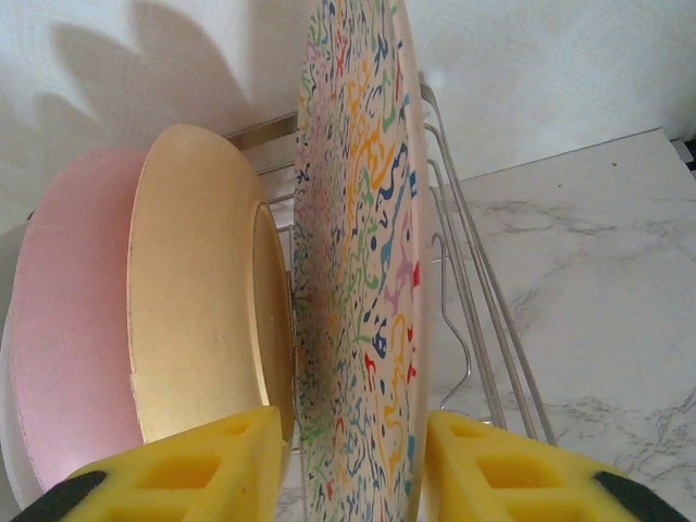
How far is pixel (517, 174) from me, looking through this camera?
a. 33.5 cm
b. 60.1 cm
a. 33.5 cm
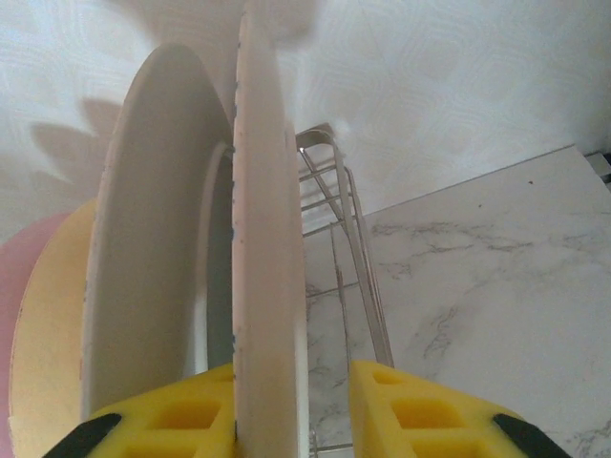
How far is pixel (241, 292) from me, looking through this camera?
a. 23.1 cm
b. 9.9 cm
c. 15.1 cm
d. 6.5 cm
d. 6.5 cm
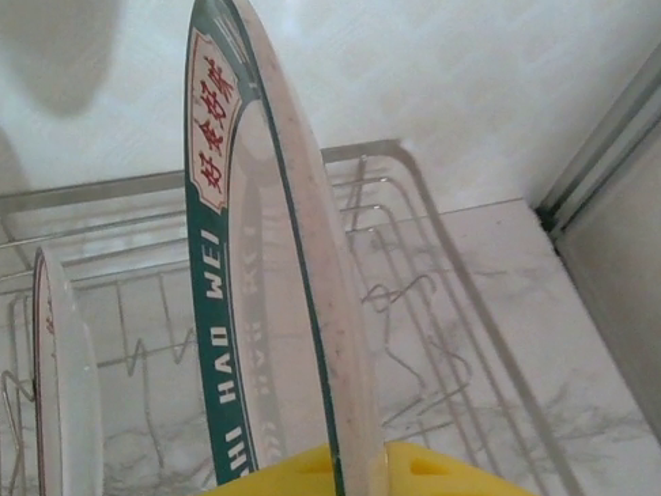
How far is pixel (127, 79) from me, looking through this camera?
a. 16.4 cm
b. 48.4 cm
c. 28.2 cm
c. 28.2 cm
